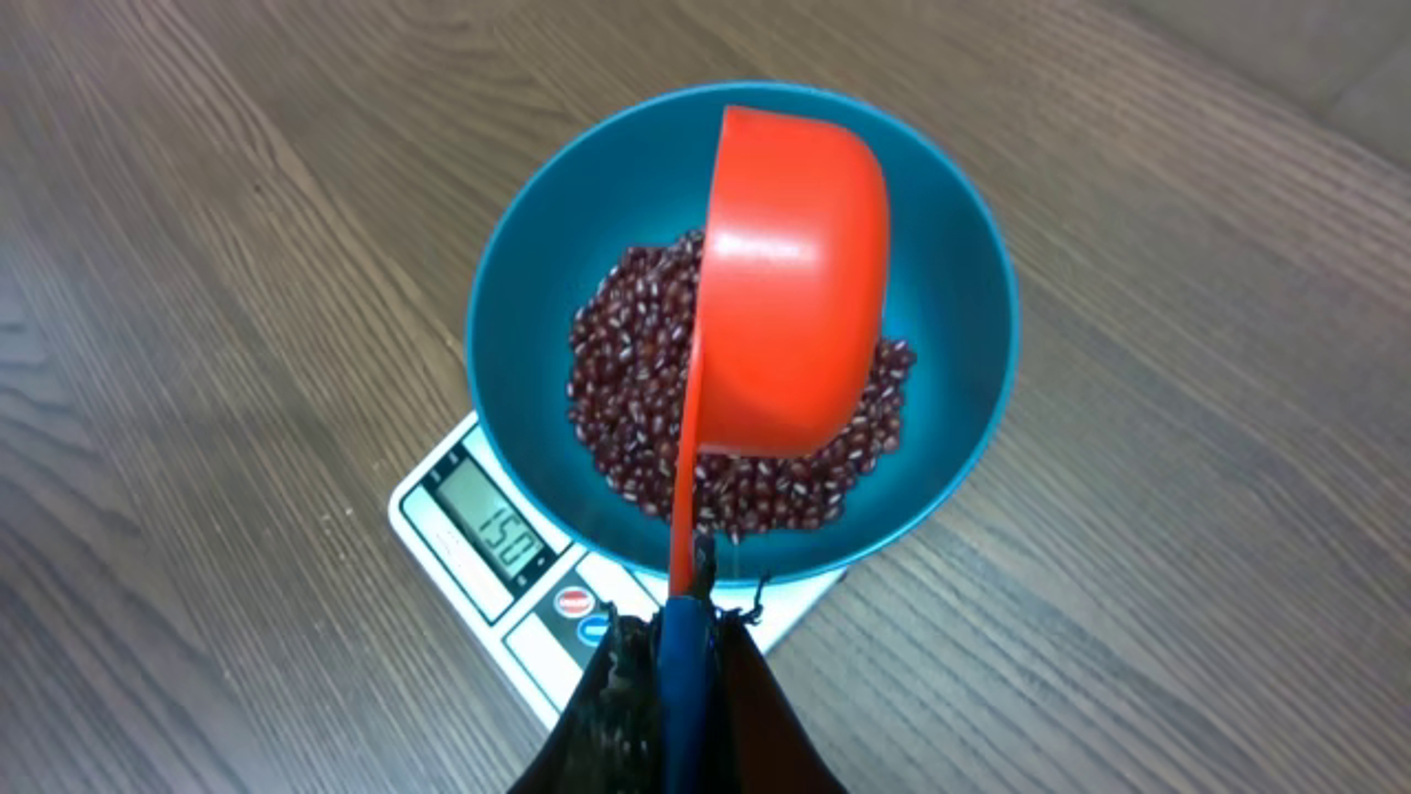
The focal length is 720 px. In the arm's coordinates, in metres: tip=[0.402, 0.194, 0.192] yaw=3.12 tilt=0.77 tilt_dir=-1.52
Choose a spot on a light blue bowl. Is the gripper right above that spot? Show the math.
Light blue bowl: at (614, 197)
Spot straight below the gripper: (734, 652)
Gap right in the picture ≈ -0.042 m
Gap up in the picture ≈ 0.160 m
Picture right, in the arm's axes = (cos(yaw), sin(yaw)) = (cos(3.12), sin(3.12)) = (-1.000, 0.022)
Picture up, in the arm's axes = (-sin(yaw), cos(yaw)) = (-0.022, -1.000)
Move = gap right × picture right + gap up × picture up = -0.042 × (-1.000, 0.022) + 0.160 × (-0.022, -1.000) = (0.038, -0.161) m
New position = tip + move = (0.402, 0.194) + (0.038, -0.161) = (0.440, 0.033) m
Distance to move = √(0.038² + (-0.161)²) = 0.165 m
Lined up (within 0.02 m)? 0.165 ≥ 0.02, so no
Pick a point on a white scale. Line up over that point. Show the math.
White scale: at (525, 585)
Spot straight below the gripper: (734, 652)
Gap right in the picture ≈ -0.082 m
Gap up in the picture ≈ 0.024 m
Picture right, in the arm's axes = (cos(yaw), sin(yaw)) = (cos(3.12), sin(3.12)) = (-1.000, 0.022)
Picture up, in the arm's axes = (-sin(yaw), cos(yaw)) = (-0.022, -1.000)
Move = gap right × picture right + gap up × picture up = -0.082 × (-1.000, 0.022) + 0.024 × (-0.022, -1.000) = (0.081, -0.026) m
New position = tip + move = (0.402, 0.194) + (0.081, -0.026) = (0.483, 0.168) m
Distance to move = √(0.081² + (-0.026)²) = 0.085 m
Lined up to begin with (within 0.02 m)? 0.085 ≥ 0.02, so no
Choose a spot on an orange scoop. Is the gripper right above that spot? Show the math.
Orange scoop: at (790, 294)
Spot straight below the gripper: (734, 652)
Gap right in the picture ≈ 0.015 m
Gap up in the picture ≈ 0.060 m
Picture right, in the arm's axes = (cos(yaw), sin(yaw)) = (cos(3.12), sin(3.12)) = (-1.000, 0.022)
Picture up, in the arm's axes = (-sin(yaw), cos(yaw)) = (-0.022, -1.000)
Move = gap right × picture right + gap up × picture up = 0.015 × (-1.000, 0.022) + 0.060 × (-0.022, -1.000) = (-0.016, -0.060) m
New position = tip + move = (0.402, 0.194) + (-0.016, -0.060) = (0.386, 0.134) m
Distance to move = √((-0.016)² + (-0.060)²) = 0.062 m
Lined up (within 0.02 m)? 0.062 ≥ 0.02, so no
